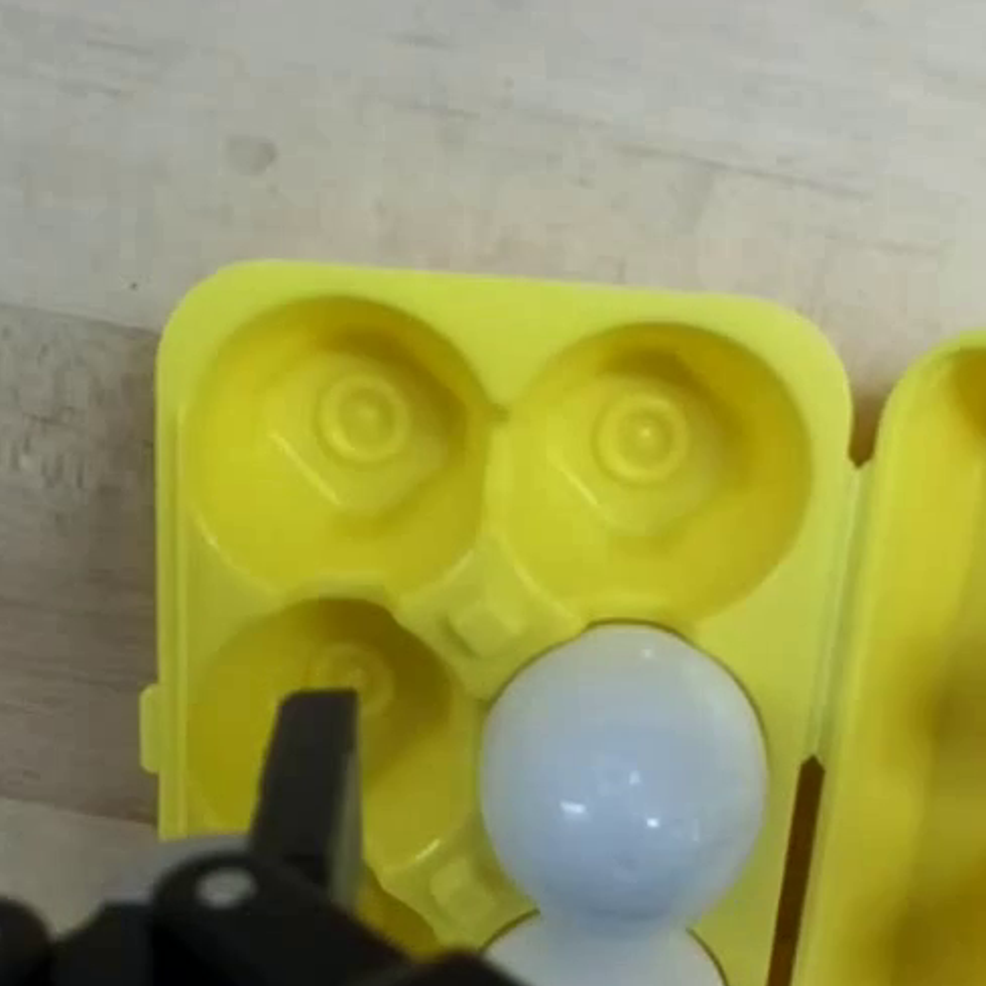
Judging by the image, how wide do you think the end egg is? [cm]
Roughly 4 centimetres
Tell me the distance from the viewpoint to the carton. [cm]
Roughly 21 centimetres
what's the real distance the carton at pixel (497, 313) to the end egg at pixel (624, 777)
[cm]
Roughly 7 centimetres
